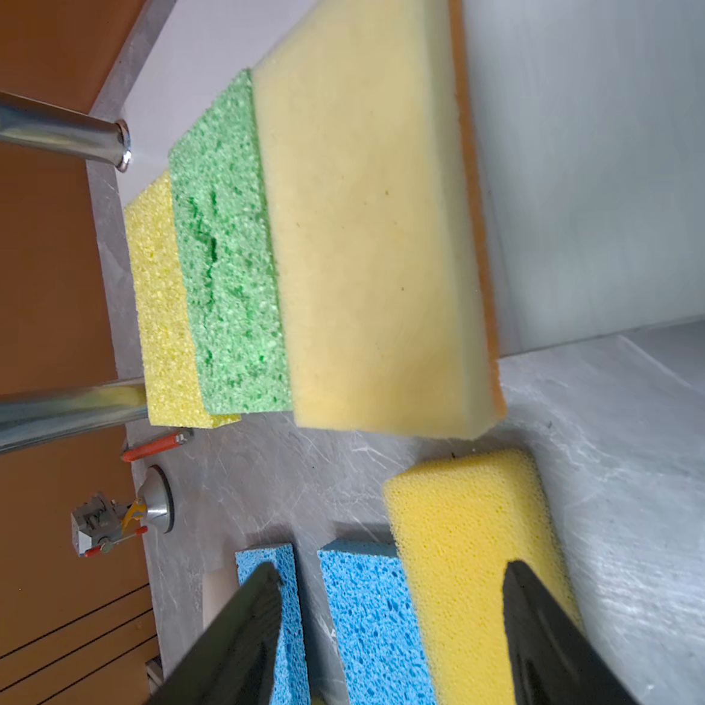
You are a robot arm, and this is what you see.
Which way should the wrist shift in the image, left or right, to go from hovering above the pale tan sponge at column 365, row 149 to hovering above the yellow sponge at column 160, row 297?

left

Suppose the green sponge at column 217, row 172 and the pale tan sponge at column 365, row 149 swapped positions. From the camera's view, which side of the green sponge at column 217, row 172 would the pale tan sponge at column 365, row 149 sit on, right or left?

left

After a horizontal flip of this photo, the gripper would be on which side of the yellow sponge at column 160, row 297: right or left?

left

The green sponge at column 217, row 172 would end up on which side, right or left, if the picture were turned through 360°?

left

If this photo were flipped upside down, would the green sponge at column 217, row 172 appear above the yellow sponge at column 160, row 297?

no

